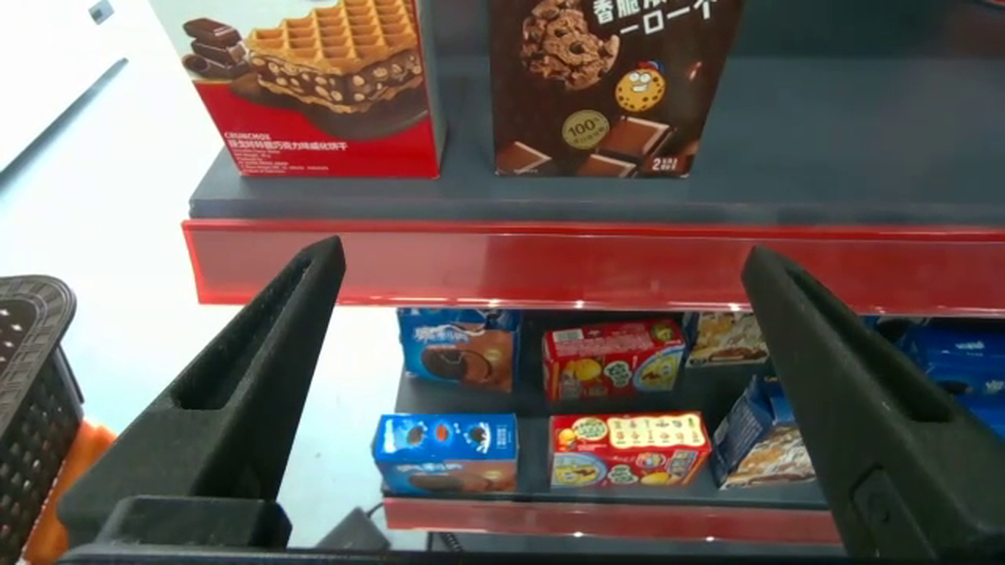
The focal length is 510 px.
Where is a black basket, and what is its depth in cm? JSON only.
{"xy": [32, 377], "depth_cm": 24.4}
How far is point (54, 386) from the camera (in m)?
0.278
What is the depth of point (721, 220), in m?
0.229
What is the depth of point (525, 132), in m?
0.224
